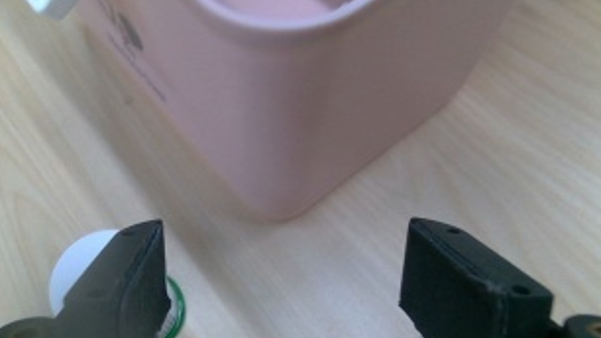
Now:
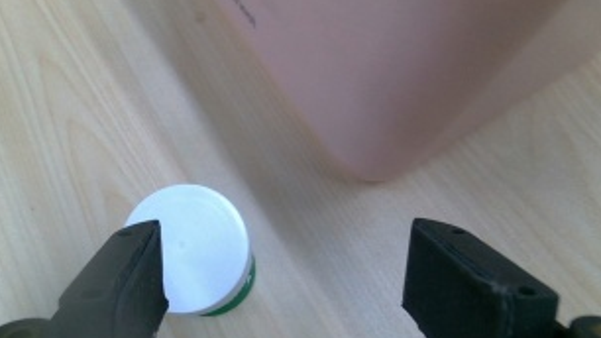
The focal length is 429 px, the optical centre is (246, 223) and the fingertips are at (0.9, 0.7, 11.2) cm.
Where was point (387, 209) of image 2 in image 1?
[298, 242]
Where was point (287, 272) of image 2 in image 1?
[214, 305]
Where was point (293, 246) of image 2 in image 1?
[218, 283]
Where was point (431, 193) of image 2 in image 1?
[334, 225]
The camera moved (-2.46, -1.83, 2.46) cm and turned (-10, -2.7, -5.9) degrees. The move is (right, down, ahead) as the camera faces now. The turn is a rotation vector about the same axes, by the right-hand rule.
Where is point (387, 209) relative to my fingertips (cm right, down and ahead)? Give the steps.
Same point in image 1: (298, 242)
Lens distortion: small
With the camera's turn undone = (298, 242) rotated by (10, 2.7, 5.9) degrees = (321, 173)
Shift in x = 321 − 387 = -66 px
Pixels from centre = 321 − 246 = 75 px
Depth = (focal length × move right − pixels from centre × move ahead) ÷ shift = (429 × (-2.46) − 75 × 2.46) ÷ (-66) = (-1055.34 − 184.5) ÷ (-66) = -1239.84 ÷ (-66) = 18.8 cm
Right of the camera = (x − centre x) × depth ÷ focal length = (387 − 246) × 18.8 ÷ 429 = 6.2 cm
Down from the camera = (y − centre y) × depth ÷ focal length = (209 − 223) × 18.8 ÷ 429 = -0.6 cm
From the fingertips = (right, down, depth) − fingertips = (6.2, -0.6, 18.8) − (0.9, 0.7, 11.2) = (5.3, -1.3, 7.6) cm
If I closed now, would that point be between the fingertips? no
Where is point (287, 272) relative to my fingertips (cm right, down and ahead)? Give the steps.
Same point in image 1: (214, 305)
Lens distortion: small
With the camera's turn undone = (214, 305) rotated by (10, 2.7, 5.9) degrees = (230, 227)
Shift in x = 230 − 287 = -57 px
Pixels from centre = 230 − 246 = -16 px
Depth = (focal length × move right − pixels from centre × move ahead) ÷ shift = (429 × (-2.46) − (-16) × 2.46) ÷ (-57) = (-1055.34 − (-39.36)) ÷ (-57) = -1015.98 ÷ (-57) = 17.8 cm
Right of the camera = (x − centre x) × depth ÷ focal length = (287 − 246) × 17.8 ÷ 429 = 1.7 cm
Down from the camera = (y − centre y) × depth ÷ focal length = (272 − 223) × 17.8 ÷ 429 = 2.0 cm
From the fingertips = (right, down, depth) − fingertips = (1.7, 2.0, 17.8) − (0.9, 0.7, 11.2) = (0.8, 1.3, 6.6) cm
If I closed now, would that point be between the fingertips? no
